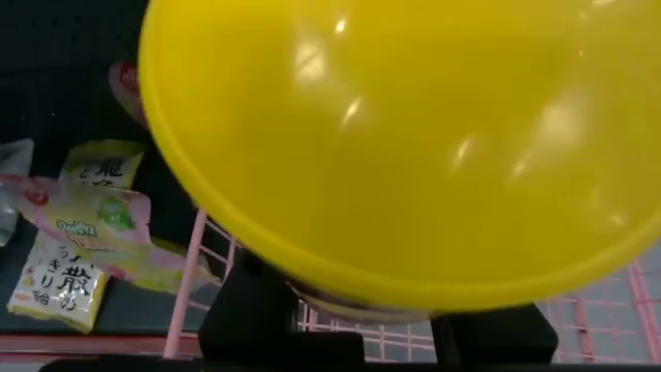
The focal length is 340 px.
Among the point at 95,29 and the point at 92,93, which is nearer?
the point at 95,29

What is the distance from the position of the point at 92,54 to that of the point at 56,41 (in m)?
0.04

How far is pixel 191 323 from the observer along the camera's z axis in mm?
434

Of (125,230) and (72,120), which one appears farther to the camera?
(72,120)

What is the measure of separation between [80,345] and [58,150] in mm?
325

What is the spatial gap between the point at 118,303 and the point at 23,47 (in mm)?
330

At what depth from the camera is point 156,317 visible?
0.44m

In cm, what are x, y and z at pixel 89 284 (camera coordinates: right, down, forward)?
(-31.9, 12.9, 45.2)

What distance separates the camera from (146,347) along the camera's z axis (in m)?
0.44

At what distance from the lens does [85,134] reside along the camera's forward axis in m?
0.54

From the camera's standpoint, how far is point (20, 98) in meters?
0.47

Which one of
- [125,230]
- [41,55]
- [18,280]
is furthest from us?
[18,280]

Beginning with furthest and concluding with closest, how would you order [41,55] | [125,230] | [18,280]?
[18,280]
[41,55]
[125,230]

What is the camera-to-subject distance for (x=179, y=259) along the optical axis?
1.161ft

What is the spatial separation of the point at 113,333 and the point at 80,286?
0.08 meters

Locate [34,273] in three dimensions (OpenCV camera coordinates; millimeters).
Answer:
(-396, 115, 458)

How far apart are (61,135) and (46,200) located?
0.28m

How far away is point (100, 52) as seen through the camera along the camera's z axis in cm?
38.6

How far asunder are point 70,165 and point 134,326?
0.28 m

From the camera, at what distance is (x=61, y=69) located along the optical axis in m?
0.41

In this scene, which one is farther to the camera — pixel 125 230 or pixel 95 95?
pixel 95 95

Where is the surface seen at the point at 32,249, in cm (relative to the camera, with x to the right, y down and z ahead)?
(-41.6, 8.6, 47.7)

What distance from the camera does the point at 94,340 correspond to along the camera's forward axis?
446 millimetres
